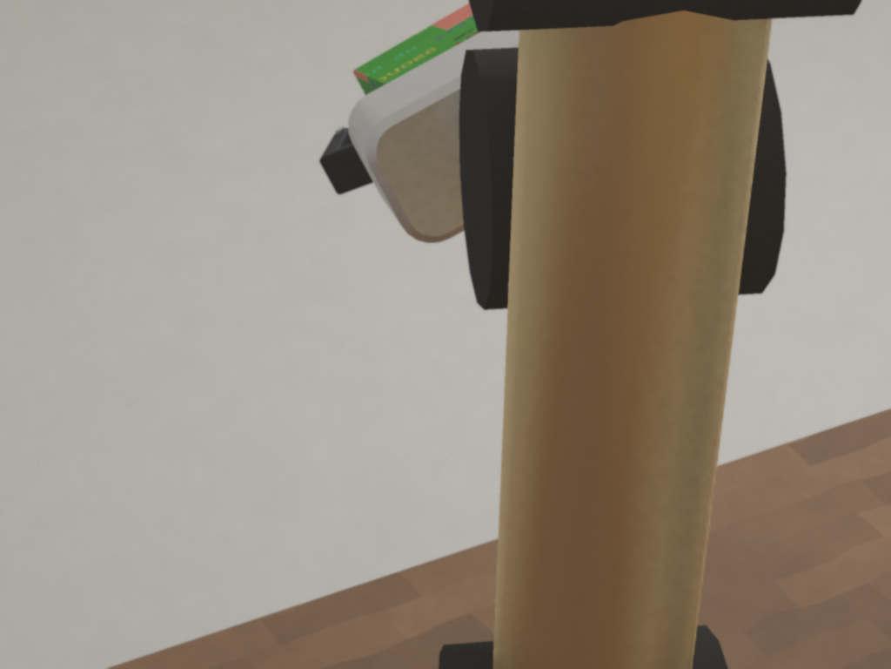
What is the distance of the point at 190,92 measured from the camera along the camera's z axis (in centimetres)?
284.7

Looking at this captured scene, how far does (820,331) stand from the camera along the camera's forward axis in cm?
237.1

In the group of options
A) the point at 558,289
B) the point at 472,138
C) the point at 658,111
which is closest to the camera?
the point at 658,111

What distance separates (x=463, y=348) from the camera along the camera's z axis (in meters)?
2.340

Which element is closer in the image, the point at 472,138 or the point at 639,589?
the point at 639,589

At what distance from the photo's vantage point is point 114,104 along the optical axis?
281.6cm

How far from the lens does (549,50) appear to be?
0.562 meters

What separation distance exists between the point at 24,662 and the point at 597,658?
4.312 ft

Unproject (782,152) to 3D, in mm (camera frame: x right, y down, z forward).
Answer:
(108, -58, 685)

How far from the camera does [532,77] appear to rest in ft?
1.882

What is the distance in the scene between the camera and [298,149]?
2717mm

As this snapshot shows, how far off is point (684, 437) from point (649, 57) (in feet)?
0.436

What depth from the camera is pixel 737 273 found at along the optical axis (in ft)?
2.023

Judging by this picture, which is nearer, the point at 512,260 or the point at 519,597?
the point at 512,260

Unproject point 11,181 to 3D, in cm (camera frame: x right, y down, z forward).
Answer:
(-53.4, -18.8, 264.3)

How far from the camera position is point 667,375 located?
614mm

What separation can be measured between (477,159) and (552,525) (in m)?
0.130

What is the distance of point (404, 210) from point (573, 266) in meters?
0.241

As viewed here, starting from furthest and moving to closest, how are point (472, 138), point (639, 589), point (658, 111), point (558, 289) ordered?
point (472, 138) > point (639, 589) > point (558, 289) > point (658, 111)

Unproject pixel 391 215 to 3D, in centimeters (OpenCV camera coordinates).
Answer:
(-6.5, -14.3, 257.9)

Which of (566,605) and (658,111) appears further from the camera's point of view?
(566,605)

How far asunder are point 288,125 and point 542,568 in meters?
2.142

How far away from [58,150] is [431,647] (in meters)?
1.819
